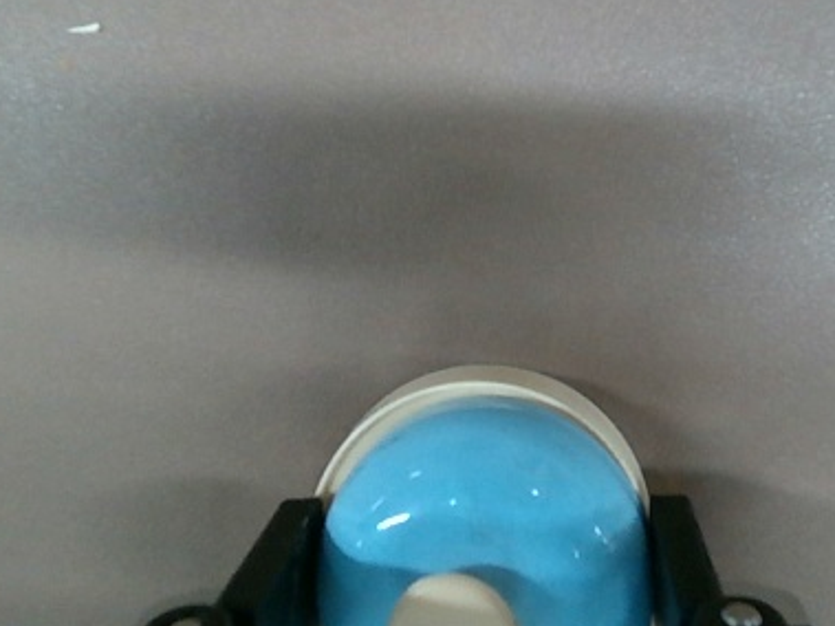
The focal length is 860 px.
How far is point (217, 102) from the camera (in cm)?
16.4
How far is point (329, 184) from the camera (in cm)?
16.3
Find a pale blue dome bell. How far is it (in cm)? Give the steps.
Location: (483, 563)
Edge pixels: (322, 558), (646, 558)
Apparent size = 646 - 322 = 324 px
Actual size: about 5.2 cm
Depth = focal length * actual size / apparent size = 860 * 5.2 / 324 = 13.8 cm
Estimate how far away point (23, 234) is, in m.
0.168
